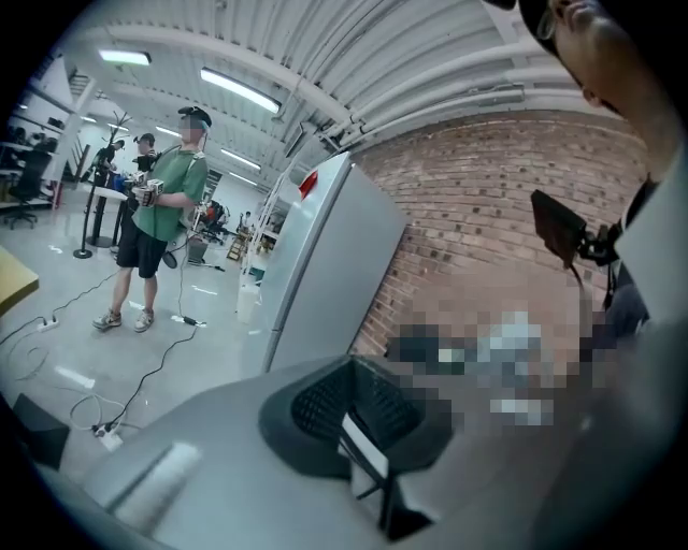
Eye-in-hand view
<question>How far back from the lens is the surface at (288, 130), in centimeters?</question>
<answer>221.2 centimeters.</answer>
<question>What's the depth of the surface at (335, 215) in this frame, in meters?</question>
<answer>0.666 meters.</answer>
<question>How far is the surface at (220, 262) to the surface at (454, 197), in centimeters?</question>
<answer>371.8 centimeters.</answer>
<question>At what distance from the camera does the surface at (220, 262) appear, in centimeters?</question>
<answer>276.0 centimeters.</answer>
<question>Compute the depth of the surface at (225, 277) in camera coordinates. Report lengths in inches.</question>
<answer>89.4 inches.</answer>
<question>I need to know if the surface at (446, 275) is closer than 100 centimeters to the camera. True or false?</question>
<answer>True.</answer>
